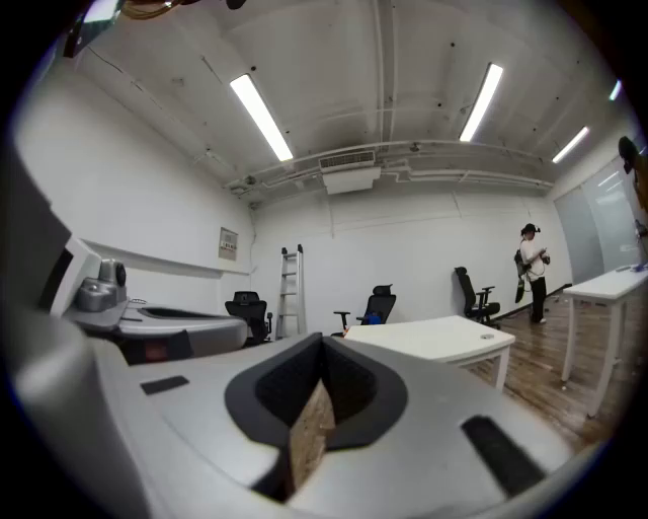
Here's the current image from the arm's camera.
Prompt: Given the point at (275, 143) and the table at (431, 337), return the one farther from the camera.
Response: The point at (275, 143)

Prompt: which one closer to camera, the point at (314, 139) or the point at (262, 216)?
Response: The point at (314, 139)

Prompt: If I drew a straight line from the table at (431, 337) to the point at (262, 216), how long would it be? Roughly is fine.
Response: 3.5 m

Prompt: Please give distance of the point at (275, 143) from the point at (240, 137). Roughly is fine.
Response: 0.7 m

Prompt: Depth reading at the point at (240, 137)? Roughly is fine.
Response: 1.7 m

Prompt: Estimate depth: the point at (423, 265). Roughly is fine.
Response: 2.3 m

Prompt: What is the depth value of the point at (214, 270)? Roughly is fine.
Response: 2.2 m

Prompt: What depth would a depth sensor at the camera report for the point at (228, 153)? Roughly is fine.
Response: 2.0 m

